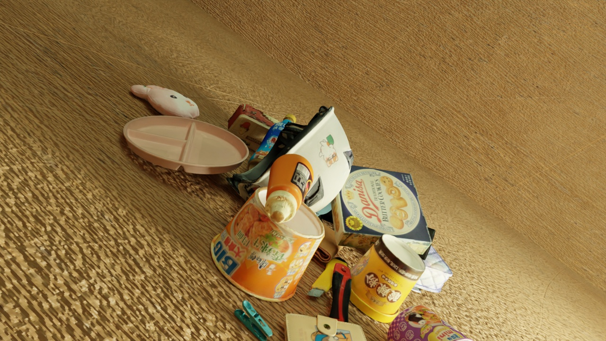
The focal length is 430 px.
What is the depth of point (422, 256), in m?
0.902
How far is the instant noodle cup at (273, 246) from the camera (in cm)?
65.2
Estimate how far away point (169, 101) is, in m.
0.970
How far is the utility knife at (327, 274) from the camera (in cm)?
75.3
